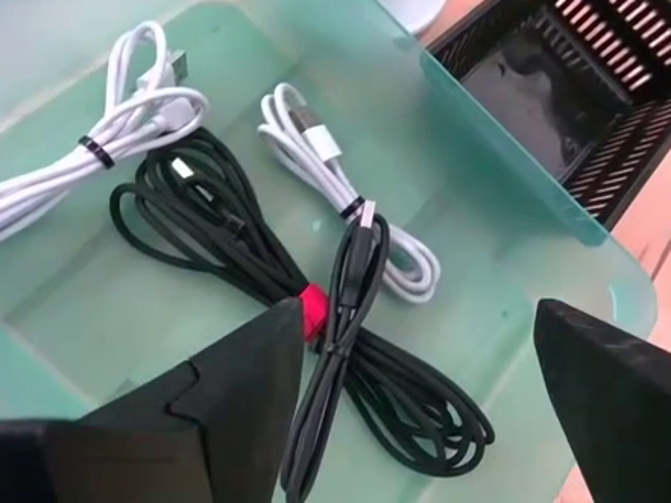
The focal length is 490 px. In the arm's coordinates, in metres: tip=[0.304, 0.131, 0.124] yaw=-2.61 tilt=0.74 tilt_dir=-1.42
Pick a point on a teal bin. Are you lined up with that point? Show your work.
Teal bin: pixel (41, 322)
Going straight down, the gripper lands at: (331, 355)
Error right in the image ≈ -0.110 m
Error up in the image ≈ 0.012 m
Image right, in the arm's axes = (cos(yaw), sin(yaw)) = (cos(-2.61), sin(-2.61)) = (-0.862, -0.507)
Image up, in the arm's axes = (-sin(yaw), cos(yaw)) = (0.507, -0.862)
Move = error right × image right + error up × image up = -0.110 × (-0.862, -0.507) + 0.012 × (0.507, -0.862) = (0.101, 0.045) m
Goal = tip + move = (0.304, 0.131) + (0.101, 0.045) = (0.405, 0.176) m
Distance to move = √(0.101² + 0.045²) = 0.111 m
Lined up (within 0.02 m)? 0.111 ≥ 0.02, so no
